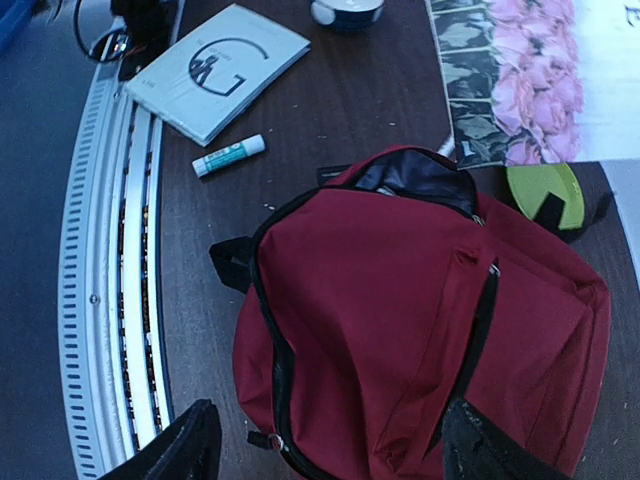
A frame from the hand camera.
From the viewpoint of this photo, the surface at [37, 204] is 320 millimeters away.
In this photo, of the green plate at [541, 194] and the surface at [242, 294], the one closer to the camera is the surface at [242, 294].
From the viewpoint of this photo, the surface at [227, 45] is 399 millimeters away.
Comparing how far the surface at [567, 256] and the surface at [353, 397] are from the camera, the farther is the surface at [567, 256].
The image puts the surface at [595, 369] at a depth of 275 millimeters.
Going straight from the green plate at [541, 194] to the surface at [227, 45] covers 482 millimeters.
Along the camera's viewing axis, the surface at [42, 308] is 286 millimeters out.
